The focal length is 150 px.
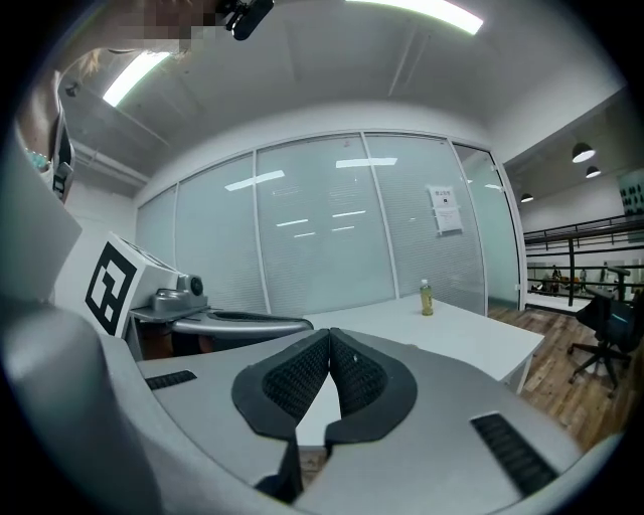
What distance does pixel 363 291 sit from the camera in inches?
47.79

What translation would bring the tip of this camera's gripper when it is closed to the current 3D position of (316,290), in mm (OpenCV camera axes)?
(-87, 220, 1113)

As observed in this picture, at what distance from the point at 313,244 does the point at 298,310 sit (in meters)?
0.560

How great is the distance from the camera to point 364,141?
4.171 feet

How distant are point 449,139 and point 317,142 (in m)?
1.593

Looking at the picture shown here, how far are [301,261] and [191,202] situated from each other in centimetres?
140.6

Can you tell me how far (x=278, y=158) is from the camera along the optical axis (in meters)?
1.279

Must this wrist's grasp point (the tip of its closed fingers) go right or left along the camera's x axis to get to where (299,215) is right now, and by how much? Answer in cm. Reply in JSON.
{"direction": "left", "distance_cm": 23.5}

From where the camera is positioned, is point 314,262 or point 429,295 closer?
point 429,295

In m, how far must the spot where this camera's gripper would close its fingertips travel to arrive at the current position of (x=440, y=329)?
0.770

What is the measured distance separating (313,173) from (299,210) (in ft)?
1.235

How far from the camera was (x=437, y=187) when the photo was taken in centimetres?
124.6

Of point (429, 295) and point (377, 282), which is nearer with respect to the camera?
point (429, 295)

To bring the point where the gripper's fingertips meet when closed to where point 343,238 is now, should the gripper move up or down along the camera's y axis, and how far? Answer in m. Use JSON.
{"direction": "up", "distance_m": 0.200}

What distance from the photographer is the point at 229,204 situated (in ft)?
4.136

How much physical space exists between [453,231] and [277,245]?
165.7cm

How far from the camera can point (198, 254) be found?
1.245m

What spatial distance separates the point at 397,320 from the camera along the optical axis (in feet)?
2.628

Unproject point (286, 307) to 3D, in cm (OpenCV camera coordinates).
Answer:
(-35.0, 42.5, 121.6)

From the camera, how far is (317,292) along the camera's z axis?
47.99 inches

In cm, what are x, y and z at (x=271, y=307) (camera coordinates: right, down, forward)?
(-48.5, 43.2, 121.8)

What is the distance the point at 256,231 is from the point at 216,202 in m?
0.573

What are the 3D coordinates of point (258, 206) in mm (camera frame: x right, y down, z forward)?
(-627, -451, 1258)

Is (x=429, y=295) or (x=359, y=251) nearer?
(x=429, y=295)

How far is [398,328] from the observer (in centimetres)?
70.3
